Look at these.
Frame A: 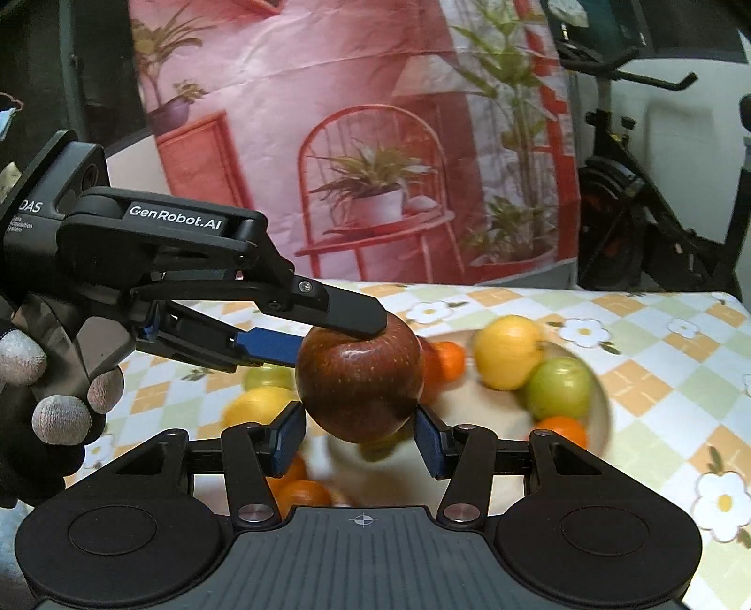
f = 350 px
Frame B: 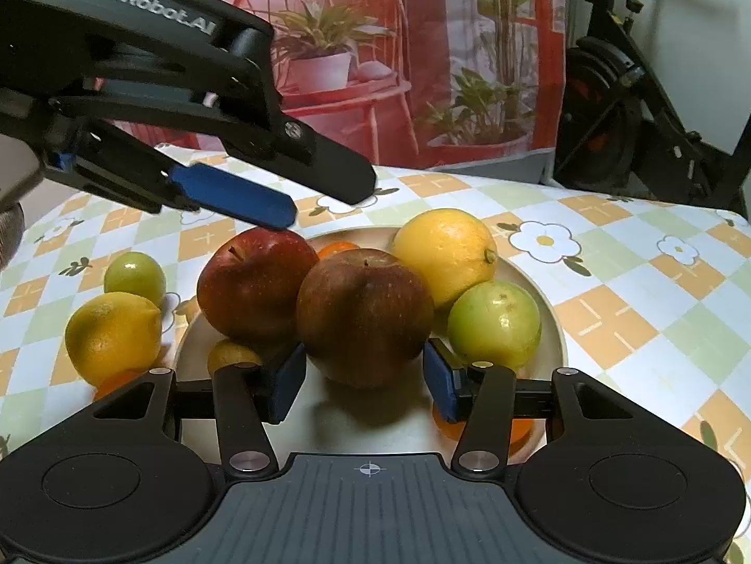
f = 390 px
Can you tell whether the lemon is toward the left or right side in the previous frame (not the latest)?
right
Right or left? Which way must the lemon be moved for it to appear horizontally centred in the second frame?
right
